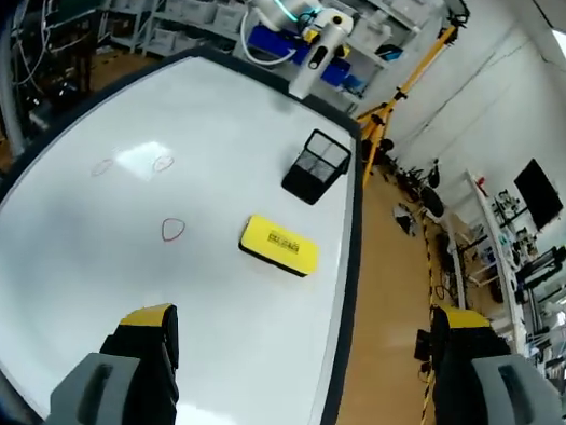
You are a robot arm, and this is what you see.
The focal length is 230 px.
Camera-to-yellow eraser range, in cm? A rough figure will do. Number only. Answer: 30
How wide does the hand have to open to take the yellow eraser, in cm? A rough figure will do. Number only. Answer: 5
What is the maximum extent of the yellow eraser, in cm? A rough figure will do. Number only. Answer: 11
